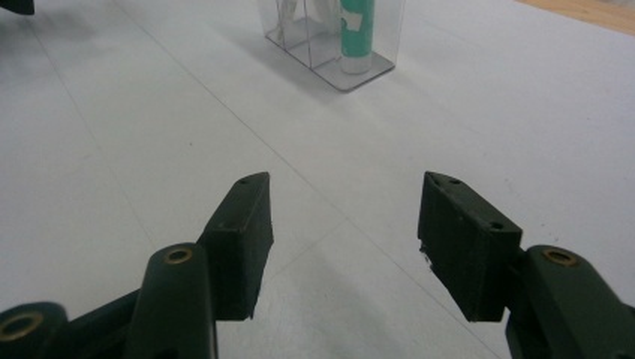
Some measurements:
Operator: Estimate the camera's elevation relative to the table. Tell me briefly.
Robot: The camera is 159 millimetres above the table.
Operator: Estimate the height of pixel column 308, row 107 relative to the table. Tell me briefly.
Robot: Relative to the table, the height of pixel column 308, row 107 is 0 millimetres.
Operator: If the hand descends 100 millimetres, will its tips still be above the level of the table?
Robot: No.
